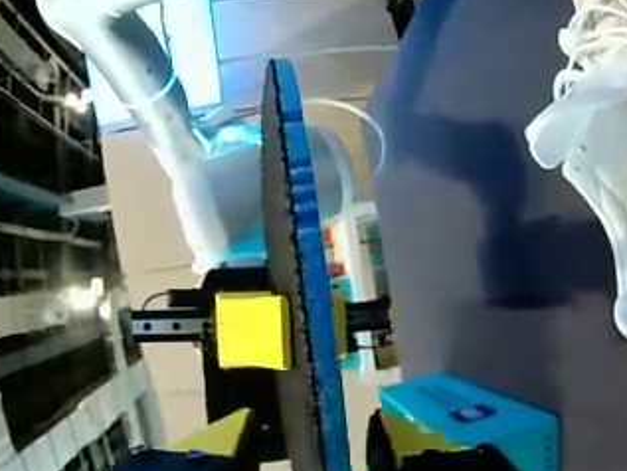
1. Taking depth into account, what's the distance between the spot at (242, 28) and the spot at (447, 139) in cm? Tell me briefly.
Somewhere around 208.1 cm.
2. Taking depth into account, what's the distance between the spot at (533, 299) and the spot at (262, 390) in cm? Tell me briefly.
Somewhere around 38.4 cm.
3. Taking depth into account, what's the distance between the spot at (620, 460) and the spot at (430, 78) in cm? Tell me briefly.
Somewhere around 62.6 cm.
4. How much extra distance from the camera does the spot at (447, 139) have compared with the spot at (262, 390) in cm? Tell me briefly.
Around 42.5 cm deeper.
